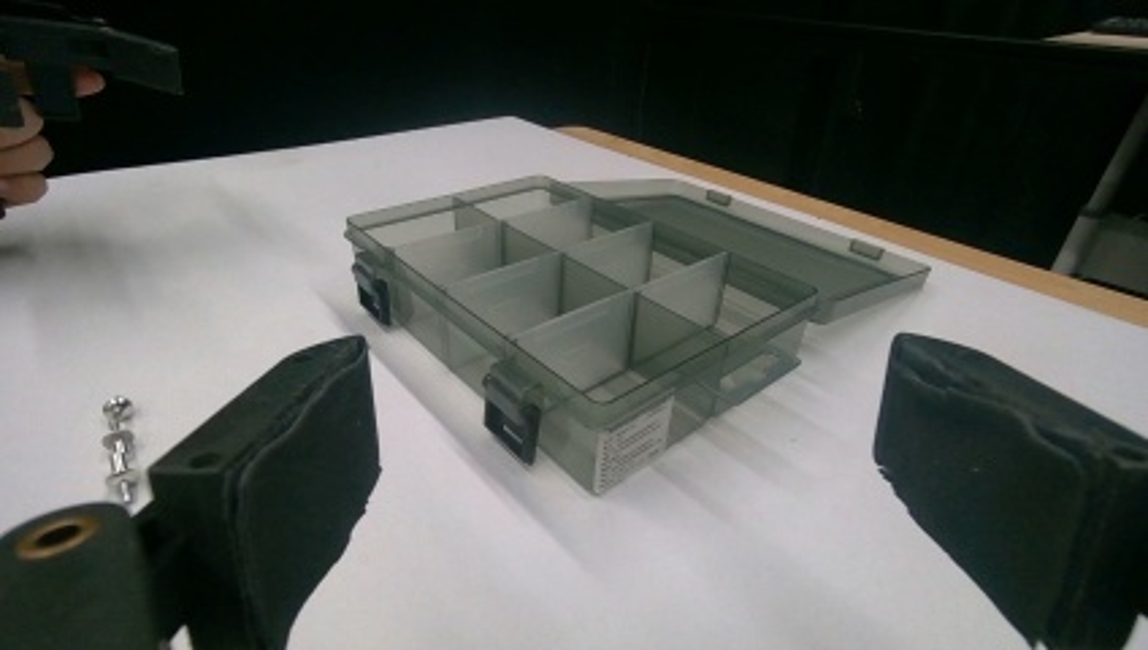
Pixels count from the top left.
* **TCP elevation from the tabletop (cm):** 9.4
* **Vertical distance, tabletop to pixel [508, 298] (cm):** 2.8
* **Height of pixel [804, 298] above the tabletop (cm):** 4.2
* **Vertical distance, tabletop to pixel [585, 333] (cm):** 3.3
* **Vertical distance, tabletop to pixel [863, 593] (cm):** 0.0
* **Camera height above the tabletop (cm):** 15.8
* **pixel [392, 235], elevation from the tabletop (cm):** 2.8
